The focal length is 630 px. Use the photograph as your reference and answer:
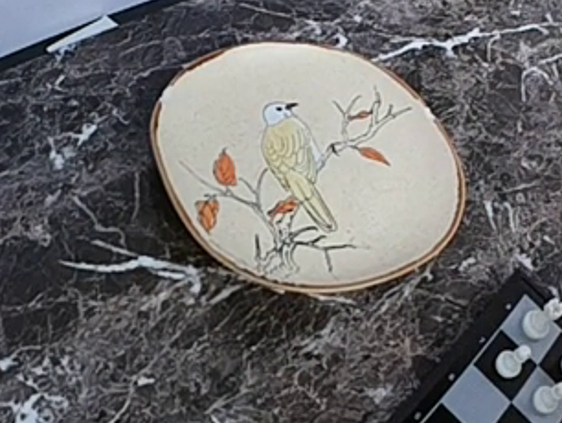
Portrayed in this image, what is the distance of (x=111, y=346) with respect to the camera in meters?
0.323

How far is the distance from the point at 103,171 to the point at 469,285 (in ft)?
0.793

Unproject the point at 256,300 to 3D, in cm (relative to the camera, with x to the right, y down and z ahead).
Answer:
(-1.4, 5.0, 35.6)

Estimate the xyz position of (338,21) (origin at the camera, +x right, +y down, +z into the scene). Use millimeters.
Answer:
(51, -158, 513)

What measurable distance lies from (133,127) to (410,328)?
220mm

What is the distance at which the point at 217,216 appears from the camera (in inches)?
14.43

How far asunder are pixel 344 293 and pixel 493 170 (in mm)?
163

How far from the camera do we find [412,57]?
50.3 cm

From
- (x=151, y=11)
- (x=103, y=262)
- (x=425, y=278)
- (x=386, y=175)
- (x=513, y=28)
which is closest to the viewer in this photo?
(x=103, y=262)

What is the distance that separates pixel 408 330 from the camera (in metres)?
0.362

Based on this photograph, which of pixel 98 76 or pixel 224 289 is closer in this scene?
pixel 224 289

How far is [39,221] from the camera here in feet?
1.173

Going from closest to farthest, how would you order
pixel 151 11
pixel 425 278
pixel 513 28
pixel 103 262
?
pixel 103 262, pixel 425 278, pixel 151 11, pixel 513 28

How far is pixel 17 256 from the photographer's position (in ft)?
1.122

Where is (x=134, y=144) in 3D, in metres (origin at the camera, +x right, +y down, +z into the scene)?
(-0.095, -0.044, 0.403)

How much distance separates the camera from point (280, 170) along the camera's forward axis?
1.304 feet

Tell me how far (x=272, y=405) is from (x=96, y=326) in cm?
10.5

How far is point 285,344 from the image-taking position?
0.343 m

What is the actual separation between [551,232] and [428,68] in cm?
16.4

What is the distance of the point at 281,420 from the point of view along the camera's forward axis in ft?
1.045

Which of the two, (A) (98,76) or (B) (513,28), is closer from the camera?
(A) (98,76)

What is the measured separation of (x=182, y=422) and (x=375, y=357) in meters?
0.114

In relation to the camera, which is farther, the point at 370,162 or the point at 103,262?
the point at 370,162
